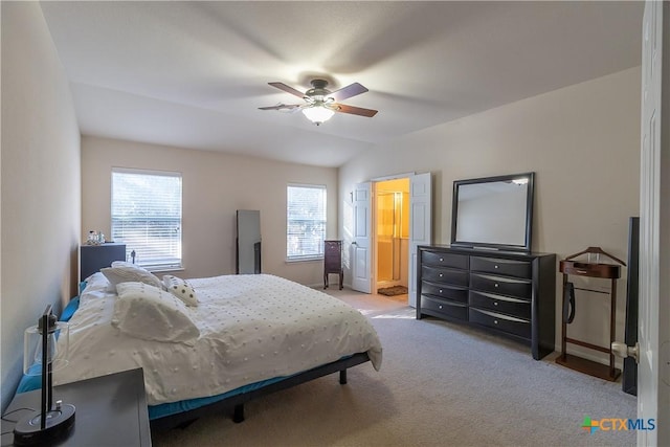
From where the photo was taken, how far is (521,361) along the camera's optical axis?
306cm

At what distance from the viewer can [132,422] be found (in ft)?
3.65

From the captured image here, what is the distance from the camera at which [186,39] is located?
2.43m

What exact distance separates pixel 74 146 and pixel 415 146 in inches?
176

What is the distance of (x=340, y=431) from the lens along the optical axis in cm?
204

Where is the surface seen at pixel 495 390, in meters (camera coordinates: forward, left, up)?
(2.53, -1.30, -1.36)

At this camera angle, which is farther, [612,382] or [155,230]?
[155,230]

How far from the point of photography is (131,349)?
173 cm

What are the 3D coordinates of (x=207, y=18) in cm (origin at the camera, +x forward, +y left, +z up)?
(218, 89, 143)

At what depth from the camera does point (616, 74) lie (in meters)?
2.92

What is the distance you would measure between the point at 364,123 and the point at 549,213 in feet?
8.51

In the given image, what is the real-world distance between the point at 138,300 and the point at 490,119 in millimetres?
4163

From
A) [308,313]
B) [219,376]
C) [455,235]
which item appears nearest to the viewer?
[219,376]

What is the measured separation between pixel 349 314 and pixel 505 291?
1.96m

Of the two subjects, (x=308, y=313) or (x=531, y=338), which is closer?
(x=308, y=313)

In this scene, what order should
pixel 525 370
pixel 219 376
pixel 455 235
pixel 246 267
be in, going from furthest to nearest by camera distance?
pixel 246 267 → pixel 455 235 → pixel 525 370 → pixel 219 376

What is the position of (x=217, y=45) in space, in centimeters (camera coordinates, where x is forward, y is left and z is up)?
(251, 94, 143)

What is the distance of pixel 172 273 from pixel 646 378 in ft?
17.3

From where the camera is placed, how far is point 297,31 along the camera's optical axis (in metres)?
2.33

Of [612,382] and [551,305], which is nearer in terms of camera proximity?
[612,382]

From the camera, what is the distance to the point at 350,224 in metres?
6.34

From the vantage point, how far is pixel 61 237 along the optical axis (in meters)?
2.72

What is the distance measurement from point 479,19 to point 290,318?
2513mm
